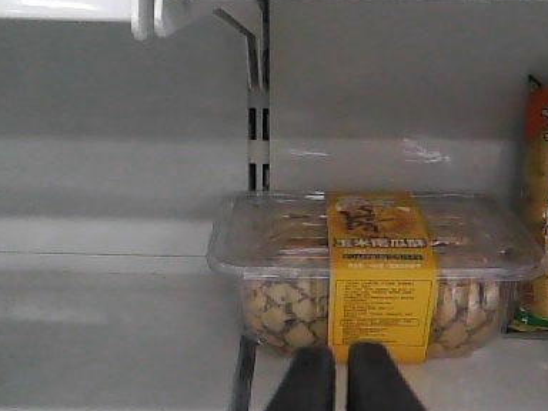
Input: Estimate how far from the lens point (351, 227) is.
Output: Point (351, 227) sits about 20.4 in away.
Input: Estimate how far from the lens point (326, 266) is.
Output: Point (326, 266) sits about 18.6 in away.
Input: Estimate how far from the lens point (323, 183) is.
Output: Point (323, 183) sits about 24.1 in away.
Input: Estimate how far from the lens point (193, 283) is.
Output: Point (193, 283) sits about 25.2 in away.
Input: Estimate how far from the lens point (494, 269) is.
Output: Point (494, 269) sits about 18.3 in away.
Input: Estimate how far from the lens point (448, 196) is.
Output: Point (448, 196) sits about 23.3 in away.
